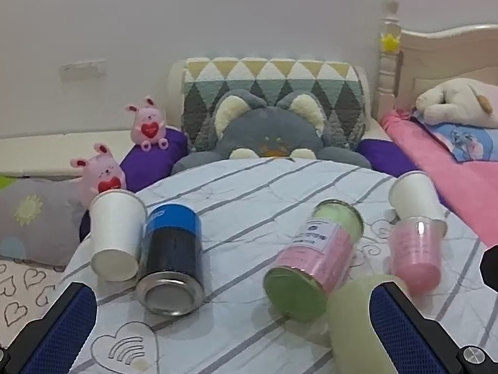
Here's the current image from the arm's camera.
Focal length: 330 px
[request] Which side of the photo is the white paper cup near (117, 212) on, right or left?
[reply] left
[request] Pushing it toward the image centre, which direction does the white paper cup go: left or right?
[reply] right
